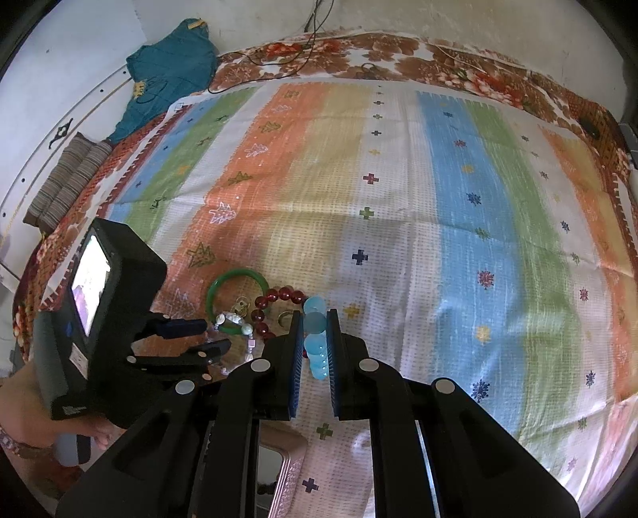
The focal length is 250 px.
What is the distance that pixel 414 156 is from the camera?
312 millimetres

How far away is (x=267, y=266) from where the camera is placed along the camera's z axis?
0.264 meters

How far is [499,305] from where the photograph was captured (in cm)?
20.5

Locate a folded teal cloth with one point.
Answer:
(172, 68)

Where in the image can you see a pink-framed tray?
[283, 475]

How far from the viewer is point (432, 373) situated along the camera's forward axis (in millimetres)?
186

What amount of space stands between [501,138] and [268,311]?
0.500 metres

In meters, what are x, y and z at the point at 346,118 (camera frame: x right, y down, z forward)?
(0.049, -0.250, 0.377)

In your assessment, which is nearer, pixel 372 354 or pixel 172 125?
pixel 372 354

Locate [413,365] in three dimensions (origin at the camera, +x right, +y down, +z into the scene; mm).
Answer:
(85, 94, 193)

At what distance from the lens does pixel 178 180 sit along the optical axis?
0.361 m

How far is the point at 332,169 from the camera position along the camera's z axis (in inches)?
12.42

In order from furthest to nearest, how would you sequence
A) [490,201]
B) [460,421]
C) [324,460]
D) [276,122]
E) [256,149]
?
[276,122] > [256,149] > [490,201] > [324,460] > [460,421]

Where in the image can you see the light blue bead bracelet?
[315,339]

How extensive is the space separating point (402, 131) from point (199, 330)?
402 millimetres

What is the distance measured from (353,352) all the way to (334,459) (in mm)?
150

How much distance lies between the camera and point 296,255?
26.4 cm

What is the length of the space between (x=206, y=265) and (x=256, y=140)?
0.241m

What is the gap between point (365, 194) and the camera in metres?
0.286

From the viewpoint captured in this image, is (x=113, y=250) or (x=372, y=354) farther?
(x=372, y=354)
